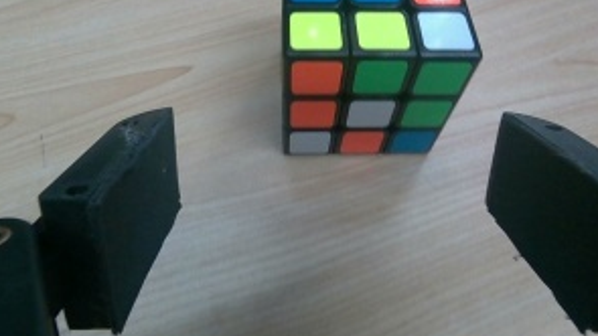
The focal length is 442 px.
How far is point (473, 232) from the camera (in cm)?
15.1
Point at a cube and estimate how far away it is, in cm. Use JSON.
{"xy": [378, 43], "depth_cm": 12.3}
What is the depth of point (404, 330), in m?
0.134
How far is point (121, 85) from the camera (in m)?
0.183
